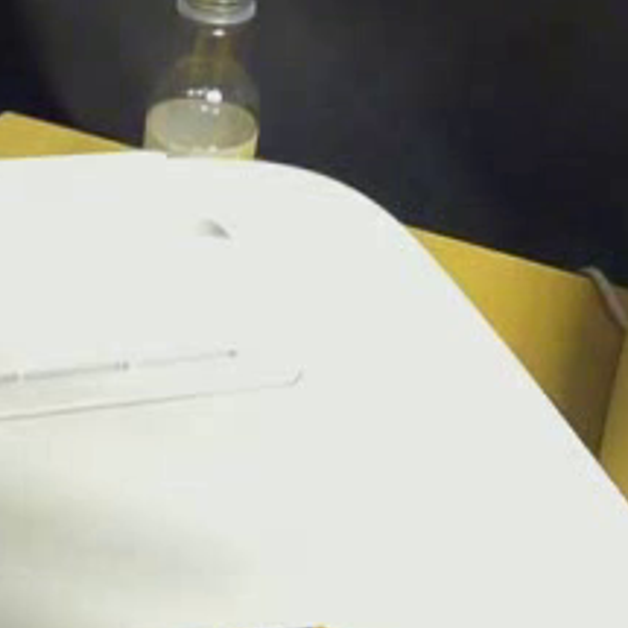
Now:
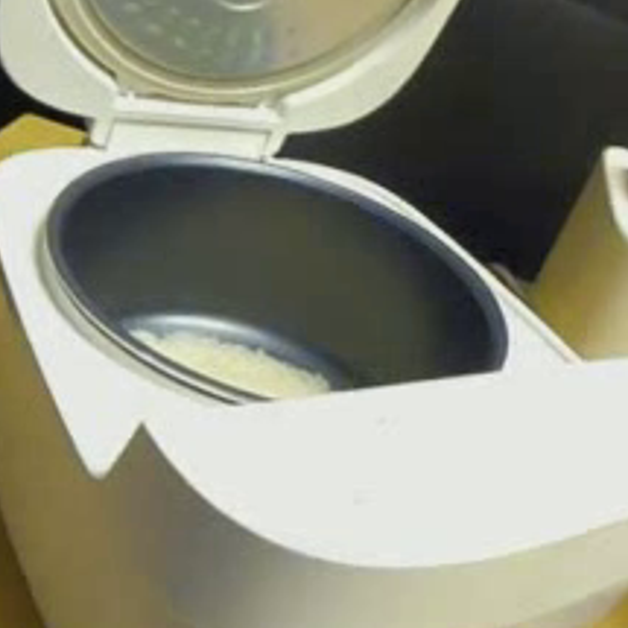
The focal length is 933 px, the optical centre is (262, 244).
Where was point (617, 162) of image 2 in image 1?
out of view
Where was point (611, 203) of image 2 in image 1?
out of view
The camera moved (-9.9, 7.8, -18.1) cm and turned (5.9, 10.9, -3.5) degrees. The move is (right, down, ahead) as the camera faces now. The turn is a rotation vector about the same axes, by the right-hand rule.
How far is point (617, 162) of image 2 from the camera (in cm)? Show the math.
Same point in image 1: out of view, so can't triangulate
Estimated depth ≈ 65.9 cm
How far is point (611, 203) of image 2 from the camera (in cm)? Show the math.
Same point in image 1: out of view, so can't triangulate
Estimated depth ≈ 58.0 cm
